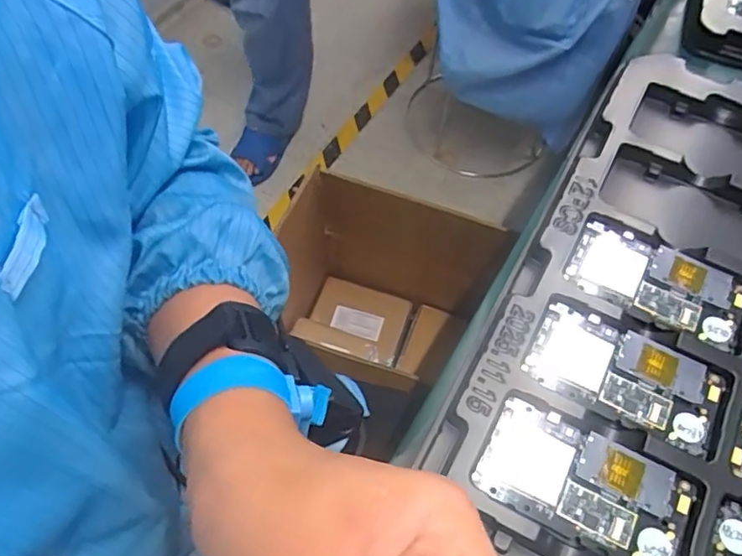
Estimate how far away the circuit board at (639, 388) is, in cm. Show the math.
Endpoints: (536, 333), (719, 418)
Actual span: about 13.6 cm
Span in pixels = sqrt((719 - 536)^2 + (418 - 333)^2) = 202 px
Focal length: about 570 px
Distance = focal length * actual span / span in pixels = 570 * 13.6 / 202 = 38.4 cm
